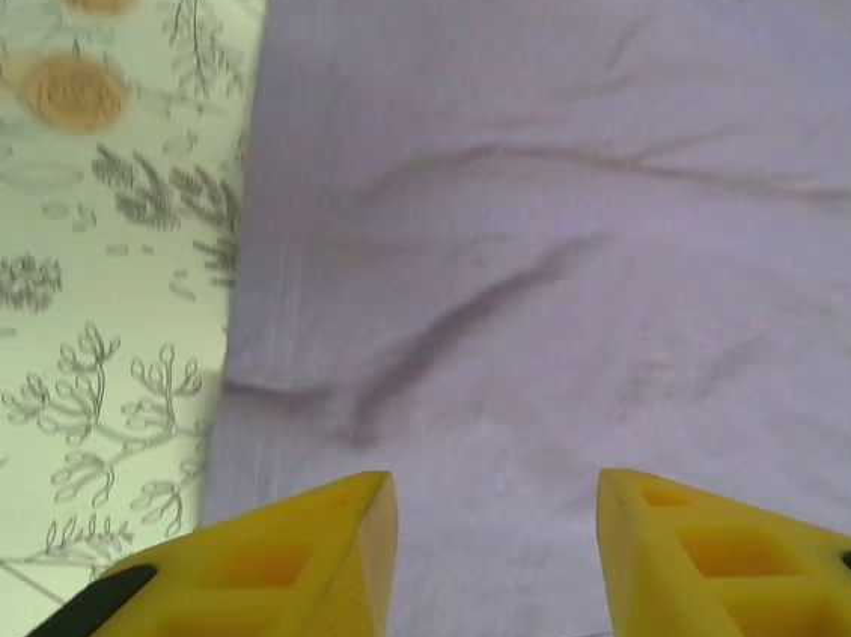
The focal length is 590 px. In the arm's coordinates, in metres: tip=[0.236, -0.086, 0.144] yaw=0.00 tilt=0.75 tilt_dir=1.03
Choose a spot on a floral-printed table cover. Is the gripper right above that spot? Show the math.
Floral-printed table cover: pixel (91, 220)
Going straight down, the gripper lands at: (340, 435)
Offset right in the picture ≈ -0.083 m
Offset up in the picture ≈ 0.071 m
Picture right, in the arm's axes = (cos(yaw), sin(yaw)) = (cos(0.00), sin(0.00)) = (1.000, 0.000)
Picture up, in the arm's axes = (-sin(yaw), cos(yaw)) = (0.000, 1.000)
Move = offset right * picture right + offset up * picture up = -0.083 * (1.000, 0.000) + 0.071 * (0.000, 1.000) = (-0.083, 0.071) m
Target = tip + move = (0.236, -0.086) + (-0.083, 0.071) = (0.153, -0.015) m
Distance to move = sqrt((-0.083)^2 + 0.071^2) = 0.109 m
Lined up (within 0.02 m)? 0.109 >= 0.02, so no
